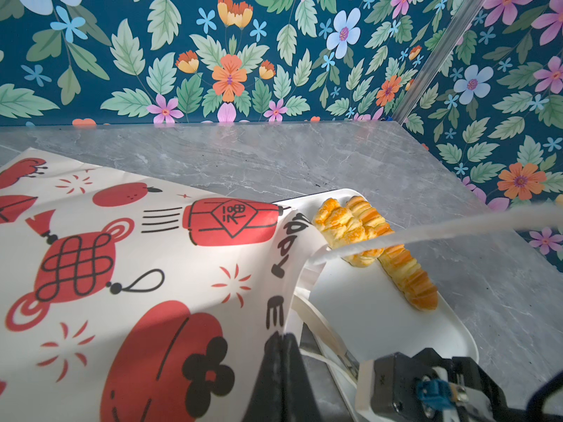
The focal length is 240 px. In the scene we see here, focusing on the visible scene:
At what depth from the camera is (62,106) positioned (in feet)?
1.265

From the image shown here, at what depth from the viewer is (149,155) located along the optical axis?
1.284 ft

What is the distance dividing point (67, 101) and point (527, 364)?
0.805 m

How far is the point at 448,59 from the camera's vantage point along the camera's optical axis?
26.26 inches

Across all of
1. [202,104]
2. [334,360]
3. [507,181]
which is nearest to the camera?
[334,360]

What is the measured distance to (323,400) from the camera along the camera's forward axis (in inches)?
9.71

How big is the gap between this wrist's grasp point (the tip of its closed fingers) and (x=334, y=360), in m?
0.213

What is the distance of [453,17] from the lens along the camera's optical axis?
0.620 m

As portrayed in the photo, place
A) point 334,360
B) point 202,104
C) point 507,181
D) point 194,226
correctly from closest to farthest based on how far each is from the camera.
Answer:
point 194,226 < point 334,360 < point 202,104 < point 507,181

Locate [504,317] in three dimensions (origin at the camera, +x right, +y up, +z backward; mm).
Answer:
(373, -166, -385)

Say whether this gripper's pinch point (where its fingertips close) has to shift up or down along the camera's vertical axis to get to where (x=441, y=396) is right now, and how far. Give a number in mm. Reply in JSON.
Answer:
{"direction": "down", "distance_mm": 60}

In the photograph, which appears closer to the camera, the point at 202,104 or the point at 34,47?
the point at 34,47

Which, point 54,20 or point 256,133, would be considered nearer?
point 54,20

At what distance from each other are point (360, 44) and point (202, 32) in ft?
1.198

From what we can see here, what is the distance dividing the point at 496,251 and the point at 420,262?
0.733 ft

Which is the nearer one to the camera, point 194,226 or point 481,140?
point 194,226

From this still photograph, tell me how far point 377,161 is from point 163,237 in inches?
21.46

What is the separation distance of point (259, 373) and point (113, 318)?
99 millimetres

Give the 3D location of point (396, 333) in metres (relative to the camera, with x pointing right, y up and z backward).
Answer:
(0.155, -0.154, -0.313)

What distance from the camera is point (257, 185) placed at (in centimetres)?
41.7

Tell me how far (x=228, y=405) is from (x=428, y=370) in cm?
13.9

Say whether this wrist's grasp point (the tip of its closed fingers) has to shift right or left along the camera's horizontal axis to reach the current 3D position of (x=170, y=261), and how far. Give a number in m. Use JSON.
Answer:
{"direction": "left", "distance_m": 0.067}

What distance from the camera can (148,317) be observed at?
12.5 centimetres

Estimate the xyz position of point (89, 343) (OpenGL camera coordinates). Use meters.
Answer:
(-0.099, -0.064, -0.122)

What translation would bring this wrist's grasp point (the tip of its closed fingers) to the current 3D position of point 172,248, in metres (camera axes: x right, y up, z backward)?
(-0.069, 0.030, -0.055)

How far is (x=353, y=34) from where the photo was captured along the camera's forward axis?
1.745 ft

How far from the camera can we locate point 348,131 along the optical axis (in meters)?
0.637
